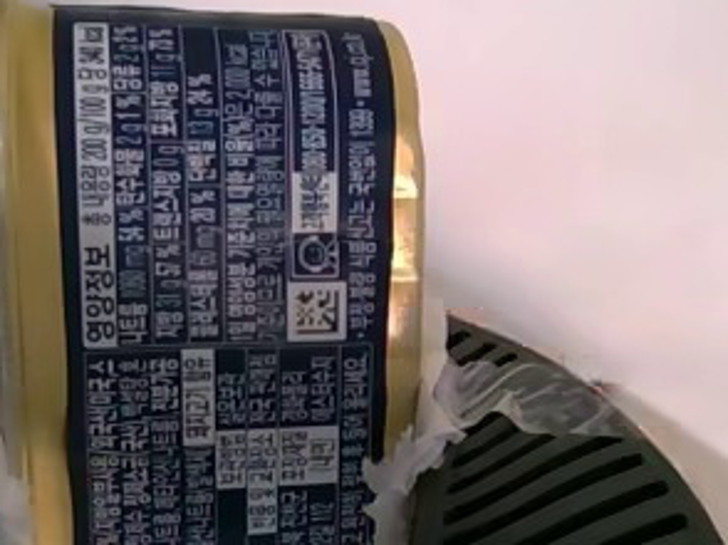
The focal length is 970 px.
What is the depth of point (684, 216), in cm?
64.0
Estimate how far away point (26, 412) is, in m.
0.10
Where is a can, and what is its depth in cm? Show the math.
Location: (204, 174)
Edge pixels: (2, 375), (420, 360)
Size in the image = √((420 - 2)² + (375 - 360)²) = 418 px
Physical size ≈ 4.6 cm
Distance from the camera = focal length × physical size / size in the image = 970 × 4.6 / 418 = 10.7 cm
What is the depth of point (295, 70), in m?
0.10
